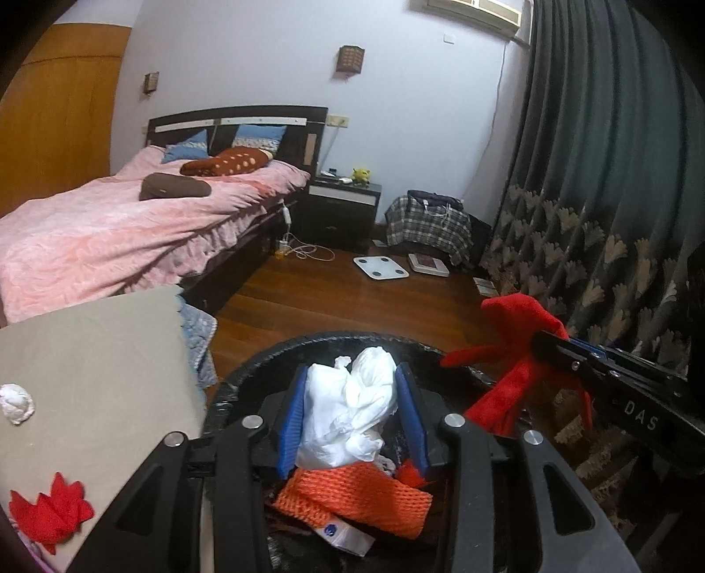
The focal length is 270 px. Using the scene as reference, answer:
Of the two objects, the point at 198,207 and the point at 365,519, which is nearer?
the point at 365,519

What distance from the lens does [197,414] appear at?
0.23 metres

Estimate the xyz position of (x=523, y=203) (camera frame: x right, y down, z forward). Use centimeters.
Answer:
(109.0, -62.0, 139.2)

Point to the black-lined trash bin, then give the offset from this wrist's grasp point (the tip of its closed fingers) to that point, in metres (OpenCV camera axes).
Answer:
(246,374), offset (-0.108, 0.040, 0.123)

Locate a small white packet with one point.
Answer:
(344, 536)

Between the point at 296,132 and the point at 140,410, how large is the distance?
209.7cm

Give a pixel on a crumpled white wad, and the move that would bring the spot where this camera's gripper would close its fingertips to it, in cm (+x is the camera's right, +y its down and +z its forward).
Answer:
(348, 418), offset (-0.2, 1.2, -3.0)

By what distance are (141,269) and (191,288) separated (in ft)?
0.81

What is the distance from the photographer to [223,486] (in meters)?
0.05

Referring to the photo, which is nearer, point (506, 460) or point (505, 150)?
point (506, 460)

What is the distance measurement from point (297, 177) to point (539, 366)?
193.0 centimetres

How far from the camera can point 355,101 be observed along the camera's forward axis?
1.65 meters

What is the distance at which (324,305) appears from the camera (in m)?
1.31

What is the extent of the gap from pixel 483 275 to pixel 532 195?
0.78 meters

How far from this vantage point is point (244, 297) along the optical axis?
1239mm

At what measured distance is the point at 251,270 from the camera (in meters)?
1.39

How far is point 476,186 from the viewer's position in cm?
184.3

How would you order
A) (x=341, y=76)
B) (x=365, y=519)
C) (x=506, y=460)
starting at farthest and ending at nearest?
(x=341, y=76) → (x=365, y=519) → (x=506, y=460)

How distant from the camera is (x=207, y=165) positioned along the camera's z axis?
1251 millimetres

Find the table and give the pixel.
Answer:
(88,353)

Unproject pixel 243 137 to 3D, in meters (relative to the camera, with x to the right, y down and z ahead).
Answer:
(-0.845, -1.257, 1.678)
